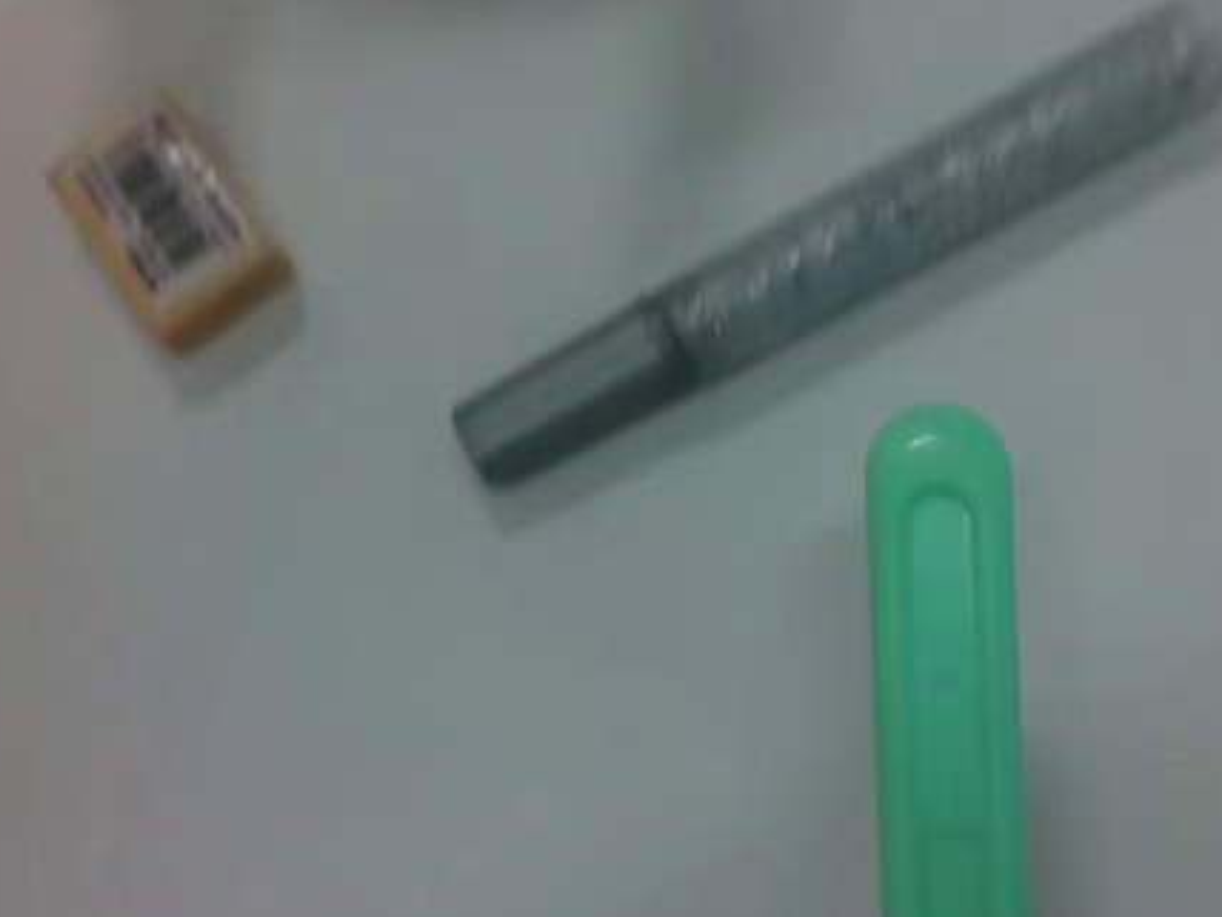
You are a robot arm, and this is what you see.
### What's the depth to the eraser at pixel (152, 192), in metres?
About 0.256 metres

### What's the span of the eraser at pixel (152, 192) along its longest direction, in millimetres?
About 33 millimetres

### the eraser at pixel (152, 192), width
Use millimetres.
About 23 millimetres

